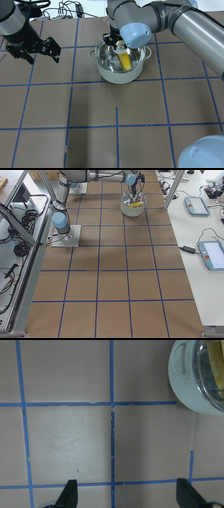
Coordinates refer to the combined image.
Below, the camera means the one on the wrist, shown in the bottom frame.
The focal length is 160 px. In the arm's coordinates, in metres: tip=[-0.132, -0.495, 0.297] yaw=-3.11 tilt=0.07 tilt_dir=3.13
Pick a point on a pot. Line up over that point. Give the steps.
Pot: pixel (183, 375)
Going straight down, the gripper lands at: (110, 432)
Error right in the image ~ 0.145 m
Error up in the image ~ 0.134 m
Image right, in the arm's axes = (cos(yaw), sin(yaw)) = (cos(-3.11), sin(-3.11)) = (-1.000, -0.032)
Image up, in the arm's axes = (-sin(yaw), cos(yaw)) = (0.032, -1.000)
Move = error right * image right + error up * image up = 0.145 * (-1.000, -0.032) + 0.134 * (0.032, -1.000) = (-0.141, -0.139) m
Goal = tip + move = (-0.132, -0.495) + (-0.141, -0.139) = (-0.273, -0.634) m
Length of the move = sqrt((-0.141)**2 + (-0.139)**2) = 0.198 m
Already lined up (within 0.02 m)? 0.198 >= 0.02, so no
